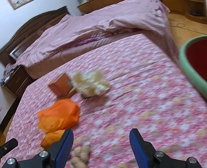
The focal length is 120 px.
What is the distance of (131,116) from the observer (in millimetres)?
187

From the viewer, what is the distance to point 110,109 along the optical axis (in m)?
0.214

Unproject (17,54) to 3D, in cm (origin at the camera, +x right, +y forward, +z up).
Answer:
(-148.7, 167.1, 58.9)

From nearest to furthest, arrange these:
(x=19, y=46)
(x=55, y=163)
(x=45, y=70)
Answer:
(x=55, y=163)
(x=45, y=70)
(x=19, y=46)

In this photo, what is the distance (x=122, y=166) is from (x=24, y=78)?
1.920m

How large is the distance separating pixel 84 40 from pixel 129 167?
3.056 ft

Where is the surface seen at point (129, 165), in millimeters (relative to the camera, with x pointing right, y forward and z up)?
(36, 130, -107)

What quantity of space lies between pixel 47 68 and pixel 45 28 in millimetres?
1413

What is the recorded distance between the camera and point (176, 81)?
0.637 ft

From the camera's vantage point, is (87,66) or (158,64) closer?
(158,64)

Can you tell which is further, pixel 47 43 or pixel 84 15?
pixel 84 15

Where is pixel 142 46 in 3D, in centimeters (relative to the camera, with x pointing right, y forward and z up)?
(11.5, 33.1, 11.3)

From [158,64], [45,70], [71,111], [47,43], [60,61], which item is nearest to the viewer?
[71,111]

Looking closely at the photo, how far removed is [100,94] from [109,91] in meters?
0.026

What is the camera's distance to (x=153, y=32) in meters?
0.619

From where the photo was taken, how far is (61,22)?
225.3 centimetres

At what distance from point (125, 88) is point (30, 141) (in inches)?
10.47

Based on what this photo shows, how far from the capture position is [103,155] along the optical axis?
0.509 feet

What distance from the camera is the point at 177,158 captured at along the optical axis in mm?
109

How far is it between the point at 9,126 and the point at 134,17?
2.210 meters

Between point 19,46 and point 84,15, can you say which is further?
point 84,15

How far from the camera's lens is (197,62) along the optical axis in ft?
0.909

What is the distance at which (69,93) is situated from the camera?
0.954ft
